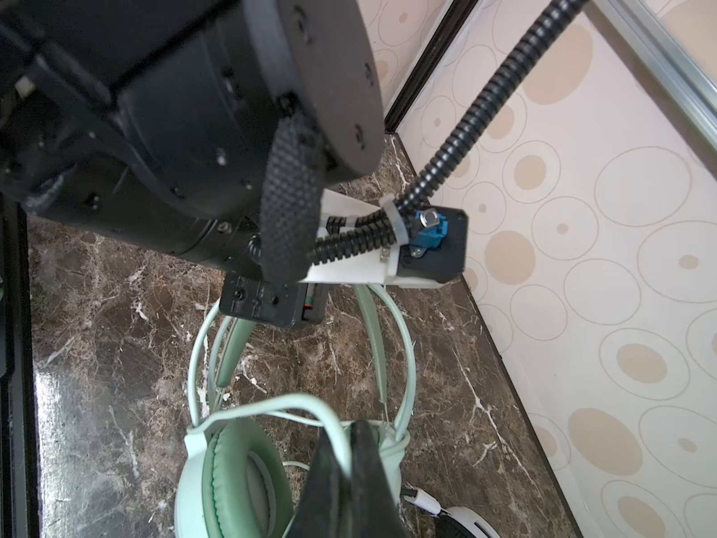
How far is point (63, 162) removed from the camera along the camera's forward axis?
8.4cm

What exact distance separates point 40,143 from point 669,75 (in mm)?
584

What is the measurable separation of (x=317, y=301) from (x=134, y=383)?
33.4 cm

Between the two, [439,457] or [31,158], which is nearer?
[31,158]

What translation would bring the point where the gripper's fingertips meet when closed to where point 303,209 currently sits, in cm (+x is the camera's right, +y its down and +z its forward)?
(-0.6, -6.0, -3.4)

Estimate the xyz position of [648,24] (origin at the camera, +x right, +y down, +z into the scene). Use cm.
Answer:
(36.3, -28.8, 39.0)

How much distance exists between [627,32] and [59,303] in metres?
0.794

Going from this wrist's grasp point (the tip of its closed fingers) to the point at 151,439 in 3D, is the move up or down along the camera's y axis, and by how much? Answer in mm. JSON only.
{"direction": "down", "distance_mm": 141}

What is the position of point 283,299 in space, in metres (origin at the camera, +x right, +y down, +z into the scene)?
(-0.043, 0.016, 0.171)

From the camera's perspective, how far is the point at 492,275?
666 millimetres

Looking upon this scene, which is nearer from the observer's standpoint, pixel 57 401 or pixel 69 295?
pixel 57 401

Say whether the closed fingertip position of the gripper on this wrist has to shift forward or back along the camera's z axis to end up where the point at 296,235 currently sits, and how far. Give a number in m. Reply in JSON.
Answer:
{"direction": "back", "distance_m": 0.031}

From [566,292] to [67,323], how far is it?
0.753m

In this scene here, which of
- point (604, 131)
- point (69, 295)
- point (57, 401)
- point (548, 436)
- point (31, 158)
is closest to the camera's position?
point (31, 158)

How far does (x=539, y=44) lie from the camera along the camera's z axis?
0.096 m

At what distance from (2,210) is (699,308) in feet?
3.015

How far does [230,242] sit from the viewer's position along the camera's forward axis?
0.455 ft

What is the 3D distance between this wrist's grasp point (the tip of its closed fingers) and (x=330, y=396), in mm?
394

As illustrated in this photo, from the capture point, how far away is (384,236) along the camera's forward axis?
122 mm

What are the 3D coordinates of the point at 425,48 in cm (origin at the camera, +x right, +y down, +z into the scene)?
(14.6, -45.1, 66.0)

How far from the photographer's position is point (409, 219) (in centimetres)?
12.3

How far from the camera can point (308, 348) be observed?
1.563 feet

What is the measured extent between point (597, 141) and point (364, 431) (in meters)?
0.580

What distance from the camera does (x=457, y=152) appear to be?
0.119 metres

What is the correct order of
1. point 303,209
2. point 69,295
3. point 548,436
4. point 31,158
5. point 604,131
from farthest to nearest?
point 548,436 → point 604,131 → point 69,295 → point 31,158 → point 303,209

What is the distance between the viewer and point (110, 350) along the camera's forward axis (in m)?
0.366

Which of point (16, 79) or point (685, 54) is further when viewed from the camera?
point (685, 54)
